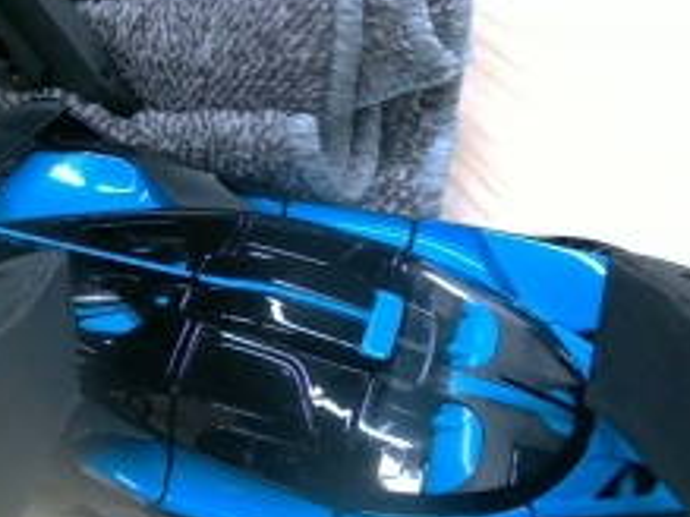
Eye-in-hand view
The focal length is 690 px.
1. How much distance separates the camera from the blue car @ 300,395?
Options: 4.5 cm | 8.4 cm
8.4 cm
2. Camera distance of the surface at 225,329?
Options: 8.8 cm | 18.4 cm
8.8 cm
3. Does the camera see the surface at 426,36 at a greater distance than the surface at 281,420?
Options: Yes | No
Yes
4. Tell me the distance from the viewpoint to the surface at 20,364.
Options: 6.8 cm | 12.9 cm
6.8 cm
5. Quick sanity check: the surface at 672,278 more than 15 cm out from the camera?
Options: No | Yes
No
